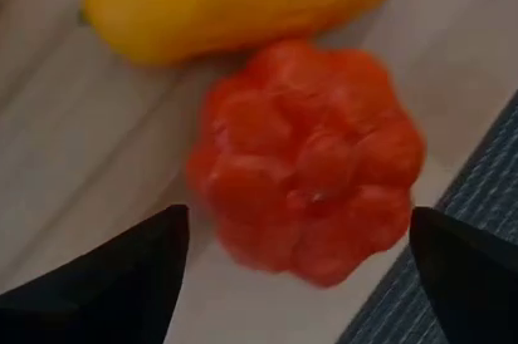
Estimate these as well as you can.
Q: Would you mind estimating how wide the red pepper seen at (304, 166) is?
A: ~60 millimetres
Q: Camera distance of the red pepper seen at (304, 166)?
A: ~106 millimetres
